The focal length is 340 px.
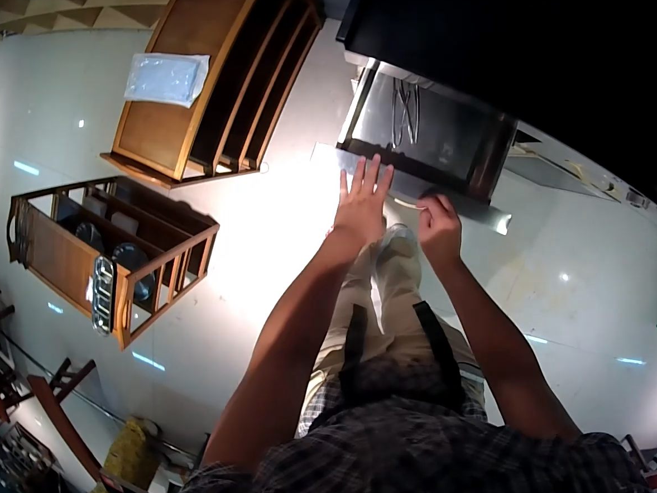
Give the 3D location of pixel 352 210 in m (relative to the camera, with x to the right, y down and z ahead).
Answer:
(0.038, -0.058, 0.548)

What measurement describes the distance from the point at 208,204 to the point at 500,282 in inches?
51.95

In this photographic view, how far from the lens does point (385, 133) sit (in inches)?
26.96

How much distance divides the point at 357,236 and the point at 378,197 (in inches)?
3.42

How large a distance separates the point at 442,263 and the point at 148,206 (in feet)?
4.348

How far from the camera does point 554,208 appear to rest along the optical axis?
4.159ft

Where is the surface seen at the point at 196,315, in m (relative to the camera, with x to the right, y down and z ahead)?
(-0.662, 0.333, 1.584)

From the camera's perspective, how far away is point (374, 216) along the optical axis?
54.3 centimetres

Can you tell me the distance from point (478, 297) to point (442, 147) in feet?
1.168

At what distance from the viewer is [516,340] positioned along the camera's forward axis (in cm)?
40.2

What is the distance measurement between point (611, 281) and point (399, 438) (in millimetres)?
1849

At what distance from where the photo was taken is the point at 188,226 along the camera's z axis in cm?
131.7

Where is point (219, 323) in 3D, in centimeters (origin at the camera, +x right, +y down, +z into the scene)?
(-53.6, 36.9, 157.9)

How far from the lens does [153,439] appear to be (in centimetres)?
179.1

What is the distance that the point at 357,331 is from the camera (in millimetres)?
571

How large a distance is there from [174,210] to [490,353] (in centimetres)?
136.5

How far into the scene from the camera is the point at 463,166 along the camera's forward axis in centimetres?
68.6

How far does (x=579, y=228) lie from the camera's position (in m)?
1.289
